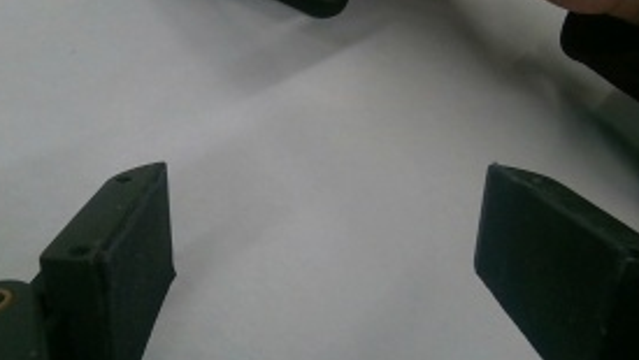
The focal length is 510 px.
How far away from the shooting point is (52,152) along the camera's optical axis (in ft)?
0.439

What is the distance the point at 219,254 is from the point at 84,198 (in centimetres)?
4.1

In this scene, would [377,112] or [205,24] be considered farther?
[377,112]

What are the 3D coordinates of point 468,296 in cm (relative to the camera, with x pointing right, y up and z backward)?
(5.4, -4.3, -18.9)

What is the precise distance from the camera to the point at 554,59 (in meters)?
0.290

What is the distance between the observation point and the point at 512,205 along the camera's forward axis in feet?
0.324

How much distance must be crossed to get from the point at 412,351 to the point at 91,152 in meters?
0.119

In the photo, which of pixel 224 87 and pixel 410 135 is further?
pixel 410 135

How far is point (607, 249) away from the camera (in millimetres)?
75

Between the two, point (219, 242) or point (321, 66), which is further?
point (321, 66)

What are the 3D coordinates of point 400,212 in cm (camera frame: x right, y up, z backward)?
(3.0, -1.2, -18.9)

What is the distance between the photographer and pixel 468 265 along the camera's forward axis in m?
0.195

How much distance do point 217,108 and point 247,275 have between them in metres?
0.057

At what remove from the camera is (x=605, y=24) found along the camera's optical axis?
0.827 feet

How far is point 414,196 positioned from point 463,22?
11.2 cm

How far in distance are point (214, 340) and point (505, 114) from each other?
17.6 cm

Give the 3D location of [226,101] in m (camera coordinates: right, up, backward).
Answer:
(-0.032, 0.027, -0.170)

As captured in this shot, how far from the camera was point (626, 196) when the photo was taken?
270 millimetres

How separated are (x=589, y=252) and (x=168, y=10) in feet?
0.491

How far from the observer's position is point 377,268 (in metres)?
0.174

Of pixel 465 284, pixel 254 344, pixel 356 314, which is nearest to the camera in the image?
pixel 254 344

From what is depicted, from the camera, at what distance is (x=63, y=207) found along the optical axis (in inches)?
5.10

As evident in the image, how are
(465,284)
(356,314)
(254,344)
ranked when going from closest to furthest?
(254,344) → (356,314) → (465,284)
